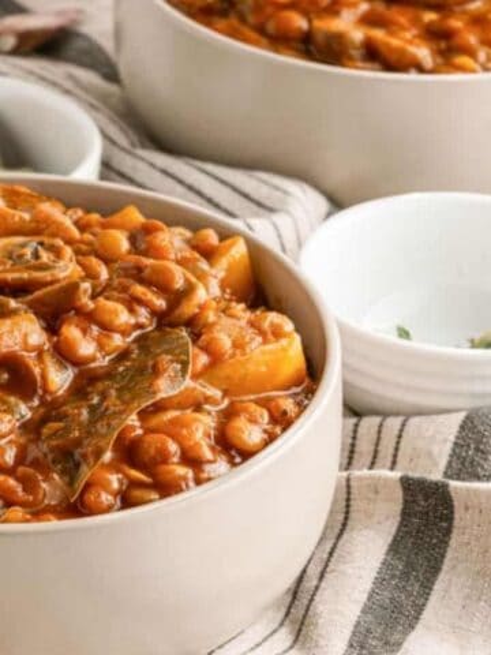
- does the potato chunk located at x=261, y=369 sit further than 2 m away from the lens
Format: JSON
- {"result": false}
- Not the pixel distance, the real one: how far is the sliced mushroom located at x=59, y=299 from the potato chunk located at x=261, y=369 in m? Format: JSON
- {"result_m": 0.064}
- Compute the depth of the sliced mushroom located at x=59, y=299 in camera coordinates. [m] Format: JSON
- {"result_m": 0.760}
